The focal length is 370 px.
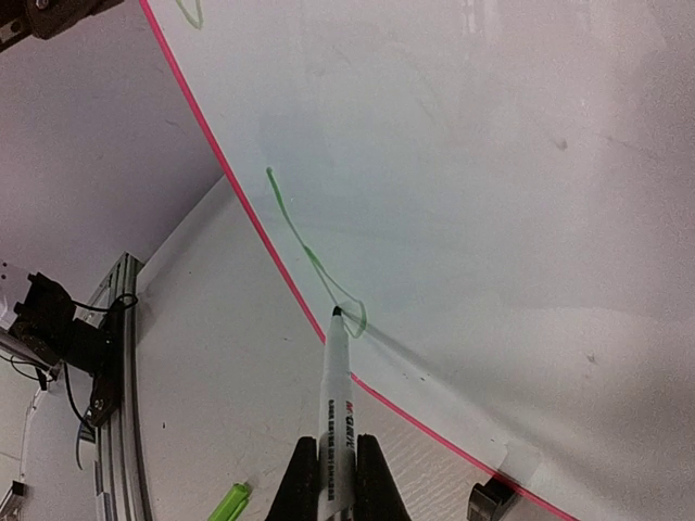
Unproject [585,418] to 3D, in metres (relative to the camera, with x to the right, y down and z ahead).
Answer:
(0.057, 0.037, 0.069)

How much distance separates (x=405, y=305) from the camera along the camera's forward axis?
103 millimetres

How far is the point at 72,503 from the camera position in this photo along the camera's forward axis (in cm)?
33.3

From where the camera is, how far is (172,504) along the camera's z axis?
253mm

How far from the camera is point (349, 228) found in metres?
0.099

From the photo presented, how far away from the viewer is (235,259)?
0.388m

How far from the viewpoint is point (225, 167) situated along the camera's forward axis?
0.453ft

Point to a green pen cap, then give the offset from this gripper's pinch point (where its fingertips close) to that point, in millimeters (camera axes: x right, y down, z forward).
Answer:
[230,502], offset (-77, 114, 119)

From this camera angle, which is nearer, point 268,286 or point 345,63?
point 345,63

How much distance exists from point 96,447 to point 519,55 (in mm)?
517

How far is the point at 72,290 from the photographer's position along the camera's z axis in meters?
0.552

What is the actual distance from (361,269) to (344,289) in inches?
0.75

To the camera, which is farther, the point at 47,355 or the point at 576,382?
the point at 47,355

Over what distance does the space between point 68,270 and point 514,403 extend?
26.71 inches

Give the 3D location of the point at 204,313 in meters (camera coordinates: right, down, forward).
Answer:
(-0.139, 0.054, 0.369)

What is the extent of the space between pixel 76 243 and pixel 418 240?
0.627 m

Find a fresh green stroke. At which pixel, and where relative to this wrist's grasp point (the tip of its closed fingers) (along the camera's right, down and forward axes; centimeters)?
(310, 255), offset (-1.3, -5.3, 3.7)

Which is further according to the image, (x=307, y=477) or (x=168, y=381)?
(x=168, y=381)

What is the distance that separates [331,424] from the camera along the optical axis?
0.094 m

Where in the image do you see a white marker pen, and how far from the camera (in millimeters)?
(339, 407), 99 millimeters
